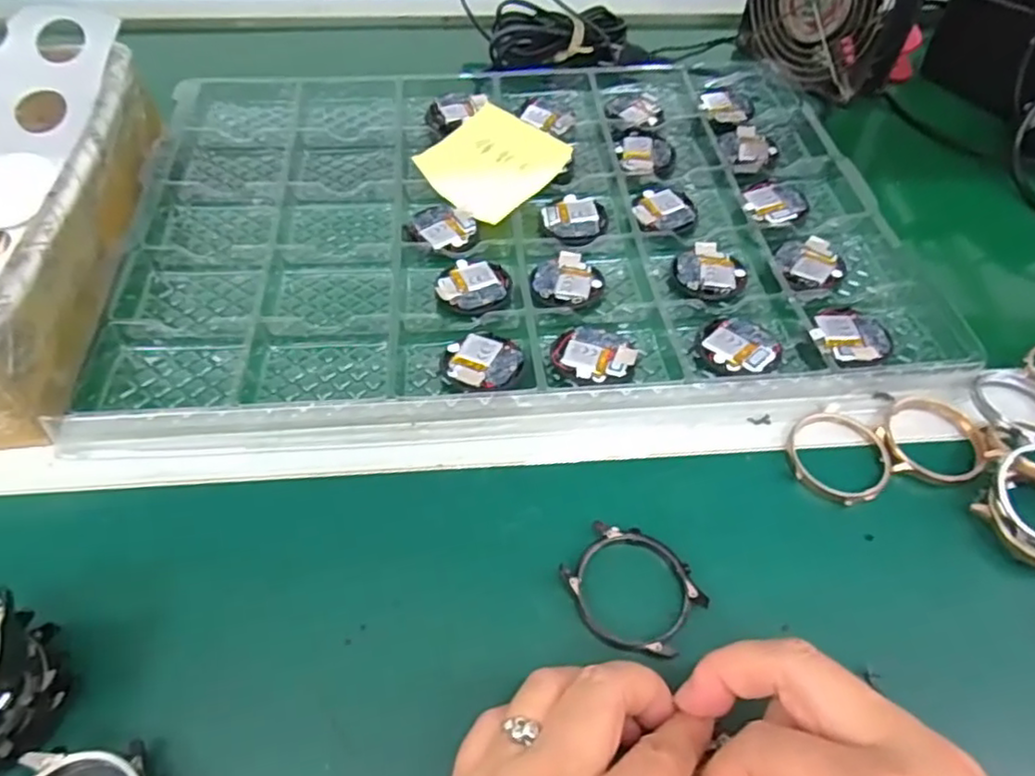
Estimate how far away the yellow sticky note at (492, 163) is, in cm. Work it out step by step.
Edges: (445, 200), (539, 128)
True size ≈ 7.5 cm
Apparent size = √((539 − 445)² + (200 − 128)²) = 118 px
Focal length ≈ 660 px
Distance = focal length × true size ÷ apparent size = 660 × 7.5 ÷ 118 = 41.9 cm
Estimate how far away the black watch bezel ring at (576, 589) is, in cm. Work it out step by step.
Edges: (561, 565), (673, 636)
True size ≈ 5.4 cm
Apparent size = √((673 − 561)² + (636 − 565)²) = 133 px
Distance = focal length × true size ÷ apparent size = 660 × 5.4 ÷ 133 = 26.8 cm
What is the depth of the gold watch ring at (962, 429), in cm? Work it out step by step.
Edges: (881, 438), (985, 438)
True size ≈ 4.9 cm
Apparent size = 985 − 881 = 104 px
Distance = focal length × true size ÷ apparent size = 660 × 4.9 ÷ 104 = 31.1 cm
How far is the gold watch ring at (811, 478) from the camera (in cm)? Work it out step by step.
Edges: (786, 457), (890, 457)
True size ≈ 4.8 cm
Apparent size = 890 − 786 = 104 px
Distance = focal length × true size ÷ apparent size = 660 × 4.8 ÷ 104 = 30.5 cm
